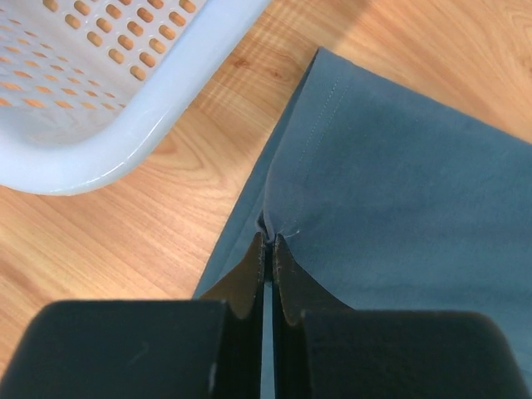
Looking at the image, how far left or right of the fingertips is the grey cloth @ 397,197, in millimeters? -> Right: 76 mm
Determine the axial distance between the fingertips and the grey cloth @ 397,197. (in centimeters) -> Approximately 4.7 cm
